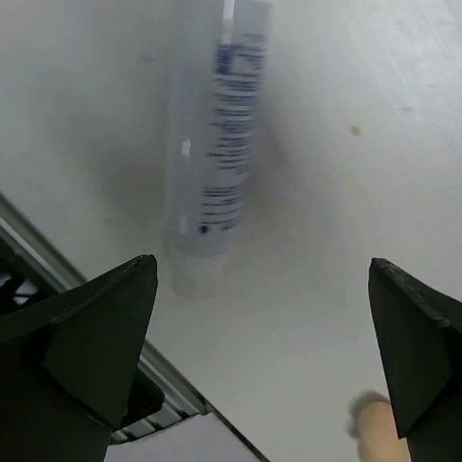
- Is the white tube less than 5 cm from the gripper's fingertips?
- nope
